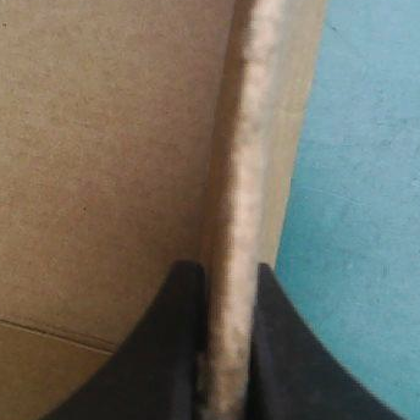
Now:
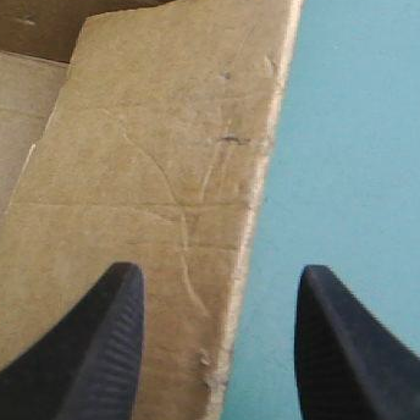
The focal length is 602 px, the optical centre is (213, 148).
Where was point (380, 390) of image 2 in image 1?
on the gripper
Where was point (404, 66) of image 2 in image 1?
out of view
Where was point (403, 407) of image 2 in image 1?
on the gripper
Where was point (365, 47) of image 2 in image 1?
out of view
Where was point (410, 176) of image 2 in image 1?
out of view
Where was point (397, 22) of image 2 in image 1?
out of view
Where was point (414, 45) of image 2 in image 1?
out of view
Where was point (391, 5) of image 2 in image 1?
out of view
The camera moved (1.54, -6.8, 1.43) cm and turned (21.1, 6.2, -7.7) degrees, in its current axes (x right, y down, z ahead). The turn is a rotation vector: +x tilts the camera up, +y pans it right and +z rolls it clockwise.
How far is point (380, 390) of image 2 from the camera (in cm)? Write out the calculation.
Match in image 1: it moves with the camera, so can't triangulate
Depth by eye ~ 7.7 cm
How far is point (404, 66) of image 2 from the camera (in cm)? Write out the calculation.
Match in image 1: out of view, so can't triangulate
Depth by eye ~ 30.9 cm
